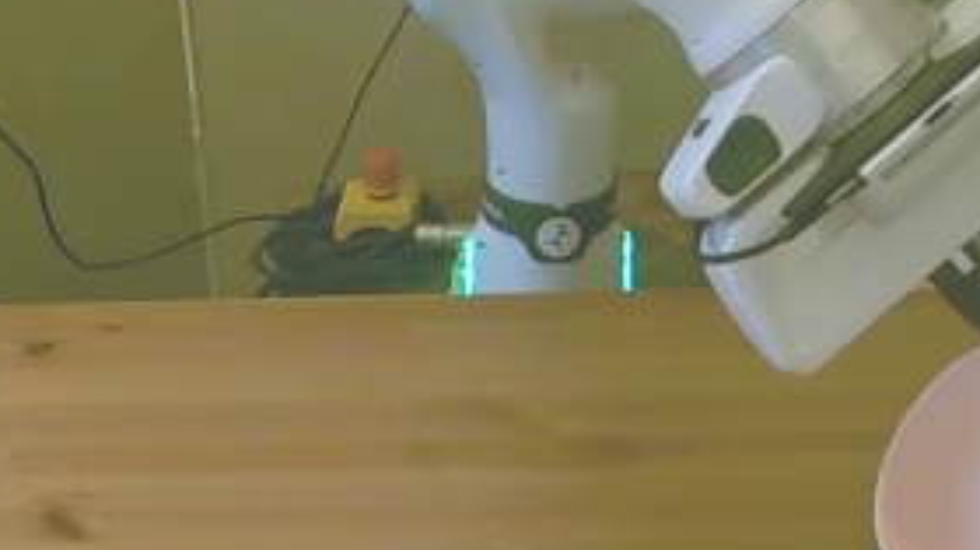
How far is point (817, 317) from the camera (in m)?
0.581
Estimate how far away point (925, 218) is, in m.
0.572
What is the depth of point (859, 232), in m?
0.575
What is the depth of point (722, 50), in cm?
55.6
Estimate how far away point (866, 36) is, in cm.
53.6
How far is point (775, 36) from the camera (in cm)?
54.2
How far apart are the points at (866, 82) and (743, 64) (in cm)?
4.7
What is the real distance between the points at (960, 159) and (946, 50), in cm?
4.4
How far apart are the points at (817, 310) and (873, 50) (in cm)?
10.7
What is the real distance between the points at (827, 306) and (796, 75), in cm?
9.9
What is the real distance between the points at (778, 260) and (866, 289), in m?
0.038
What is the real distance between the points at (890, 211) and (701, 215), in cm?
8.1
